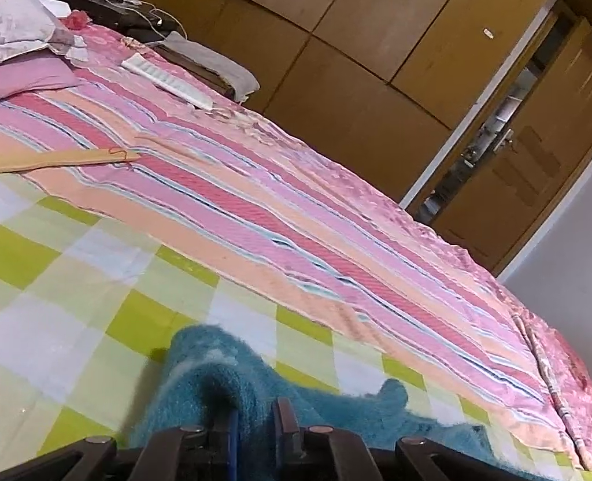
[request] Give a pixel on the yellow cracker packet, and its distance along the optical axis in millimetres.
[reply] not in this picture
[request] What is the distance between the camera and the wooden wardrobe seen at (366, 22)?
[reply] 1796 millimeters
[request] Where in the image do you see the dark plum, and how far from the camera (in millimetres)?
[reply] no dark plum visible
